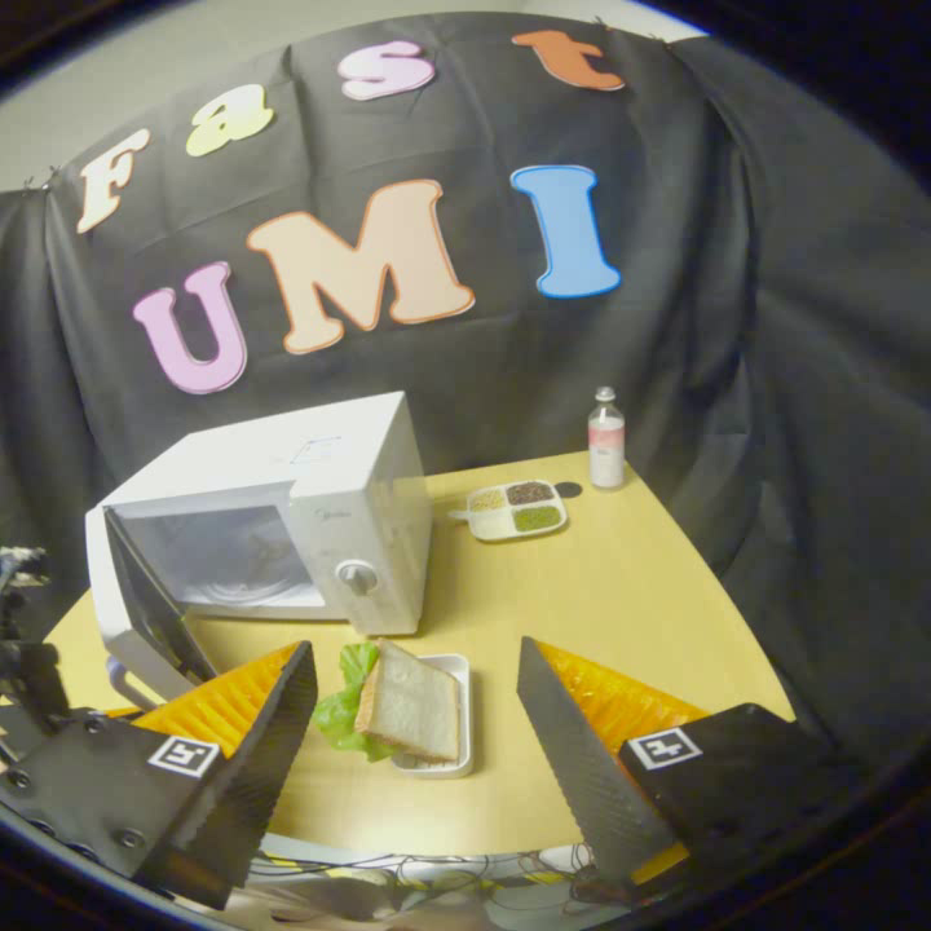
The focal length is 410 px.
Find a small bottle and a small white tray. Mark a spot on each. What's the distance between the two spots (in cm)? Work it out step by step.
Small bottle: pixel (605, 424), depth ≈ 61.2 cm
Small white tray: pixel (492, 521), depth ≈ 65.4 cm
Offset across the image ≈ 25.4 cm
Depth offset = 65.4 - 61.2 = 4.2 cm
Total distance = √(offset across the image² + depth offset²) = √(25.4² + 4.2²) = 25.7 cm
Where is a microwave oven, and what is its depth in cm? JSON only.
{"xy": [325, 512], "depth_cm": 38.7}
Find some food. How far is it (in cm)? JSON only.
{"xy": [410, 693], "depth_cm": 30.9}
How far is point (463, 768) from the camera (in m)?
0.270
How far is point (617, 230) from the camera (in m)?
0.556
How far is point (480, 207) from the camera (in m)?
0.565
